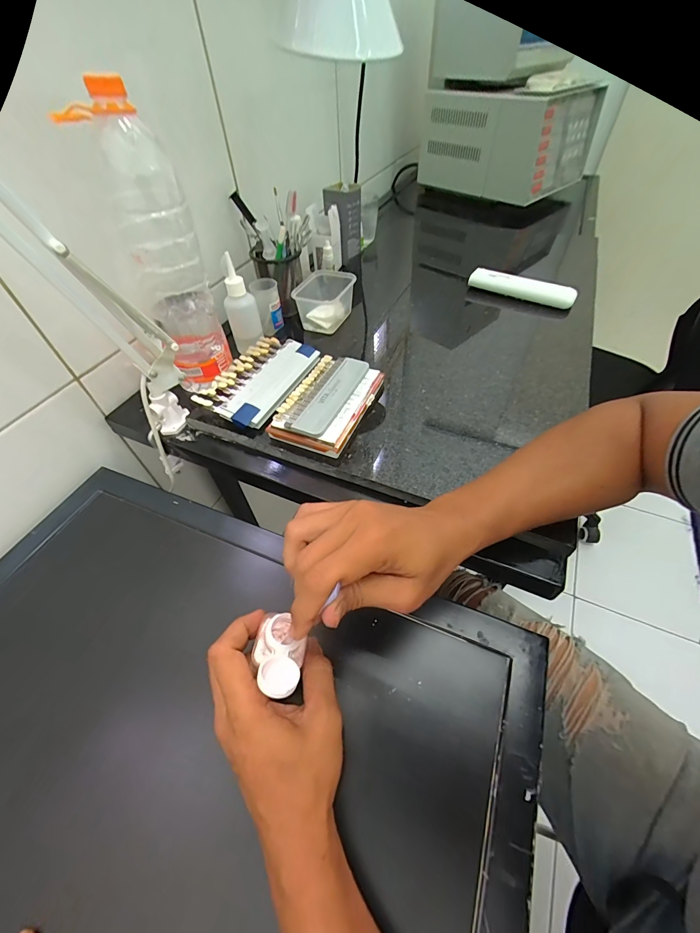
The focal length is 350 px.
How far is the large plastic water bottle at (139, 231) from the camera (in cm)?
41.2
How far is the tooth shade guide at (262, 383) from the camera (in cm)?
49.2
